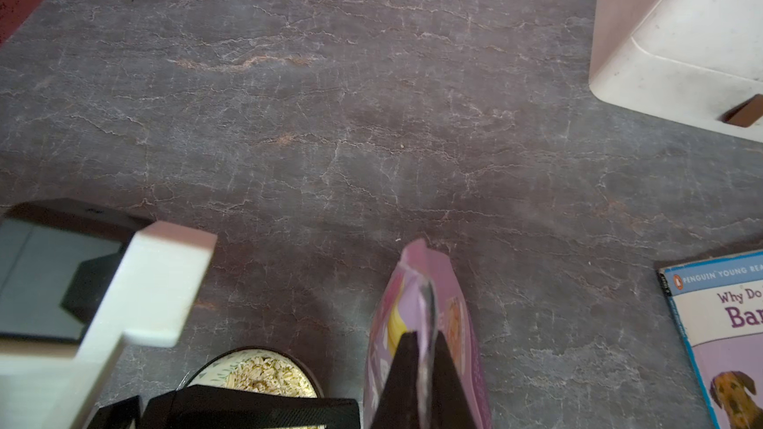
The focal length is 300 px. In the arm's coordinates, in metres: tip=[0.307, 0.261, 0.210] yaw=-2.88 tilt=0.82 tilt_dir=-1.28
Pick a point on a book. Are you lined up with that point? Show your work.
Book: at (758, 307)
Where the gripper would land if lowered vertically: (420, 349)
Offset right in the image ≈ 0.304 m
Offset up in the image ≈ 0.008 m
Image right, in the arm's axes = (cos(yaw), sin(yaw)) = (cos(-2.88), sin(-2.88)) = (-0.966, -0.259)
Image up, in the arm's axes = (-sin(yaw), cos(yaw)) = (0.259, -0.966)
Move = offset right × image right + offset up × image up = 0.304 × (-0.966, -0.259) + 0.008 × (0.259, -0.966) = (-0.292, -0.086) m
Goal = tip + move = (0.307, 0.261) + (-0.292, -0.086) = (0.015, 0.175) m
Distance to move = √((-0.292)² + (-0.086)²) = 0.304 m
Lined up (within 0.02 m)? 0.304 ≥ 0.02, so no
